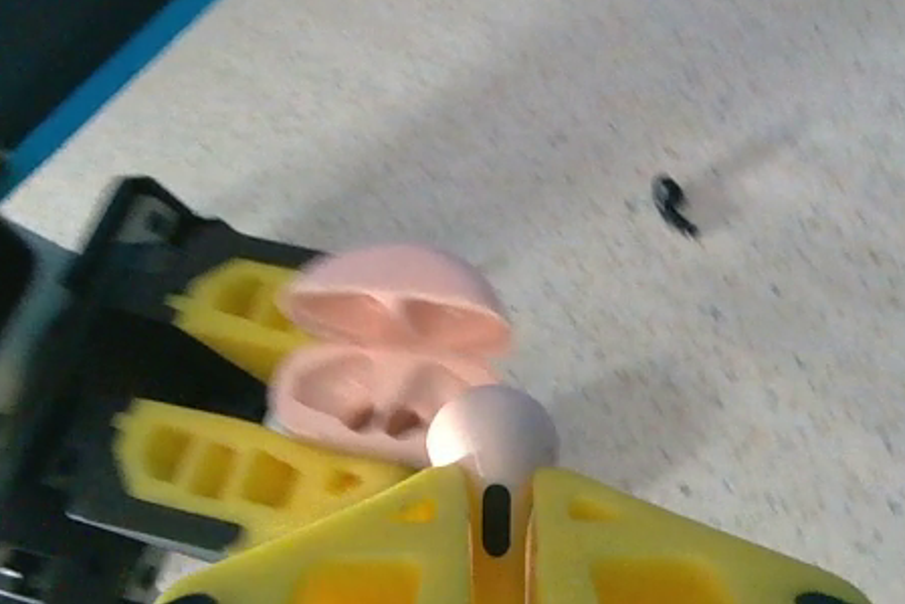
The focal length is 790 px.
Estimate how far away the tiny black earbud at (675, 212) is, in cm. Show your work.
Actual size ≈ 3.2 cm
Opposite edges: (657, 175), (688, 237)
Apparent size = √((688 − 657)² + (237 − 175)²) = 69 px
Distance from the camera = focal length × actual size / apparent size = 790 × 3.2 / 69 = 36.6 cm
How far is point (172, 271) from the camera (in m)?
0.184
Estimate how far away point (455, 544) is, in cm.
7.1
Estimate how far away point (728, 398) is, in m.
0.311
